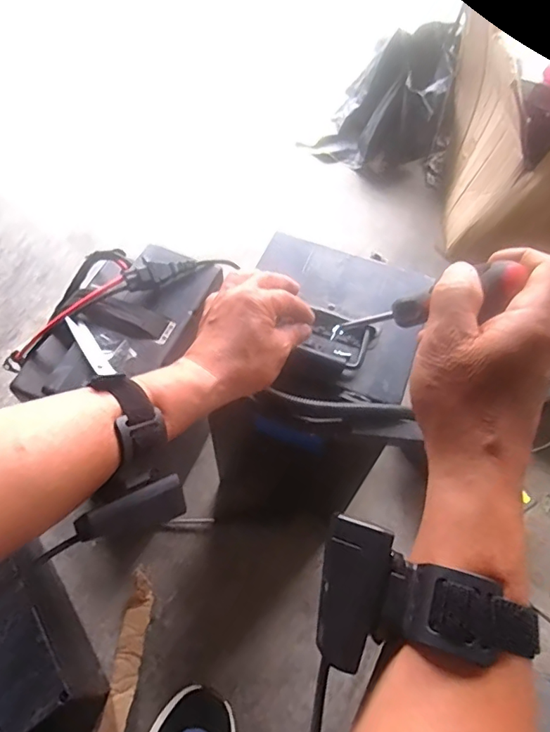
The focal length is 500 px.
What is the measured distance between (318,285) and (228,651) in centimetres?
49.0

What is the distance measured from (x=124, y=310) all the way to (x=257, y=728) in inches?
20.90

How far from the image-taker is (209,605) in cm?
67.3

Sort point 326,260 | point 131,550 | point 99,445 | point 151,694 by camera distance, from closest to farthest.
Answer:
point 99,445 → point 326,260 → point 151,694 → point 131,550

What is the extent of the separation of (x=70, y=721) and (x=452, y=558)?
1.944 ft

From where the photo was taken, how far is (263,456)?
74.7 cm

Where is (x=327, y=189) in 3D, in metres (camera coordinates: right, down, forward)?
(0.116, -0.391, 1.097)

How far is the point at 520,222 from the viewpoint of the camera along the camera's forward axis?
2.810 ft

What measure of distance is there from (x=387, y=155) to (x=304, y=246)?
682 millimetres

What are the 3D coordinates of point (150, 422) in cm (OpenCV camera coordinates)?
(-8.3, 3.8, 33.0)

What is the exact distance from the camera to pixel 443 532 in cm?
24.6

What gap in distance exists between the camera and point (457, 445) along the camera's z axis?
0.255 meters

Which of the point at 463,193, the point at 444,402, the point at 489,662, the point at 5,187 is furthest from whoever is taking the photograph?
the point at 5,187

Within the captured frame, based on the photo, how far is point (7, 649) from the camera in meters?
0.511

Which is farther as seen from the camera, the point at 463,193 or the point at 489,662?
the point at 463,193

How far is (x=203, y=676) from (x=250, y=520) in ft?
0.661

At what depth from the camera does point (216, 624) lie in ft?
2.178

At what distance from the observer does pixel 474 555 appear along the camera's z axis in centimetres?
23.2

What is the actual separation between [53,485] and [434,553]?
20.8 cm

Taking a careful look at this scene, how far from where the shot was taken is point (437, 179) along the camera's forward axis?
110.1cm

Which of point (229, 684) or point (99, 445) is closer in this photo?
point (99, 445)

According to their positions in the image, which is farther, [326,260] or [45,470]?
[326,260]

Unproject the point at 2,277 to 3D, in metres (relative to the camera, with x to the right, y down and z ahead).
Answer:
(-0.523, -0.169, 0.951)
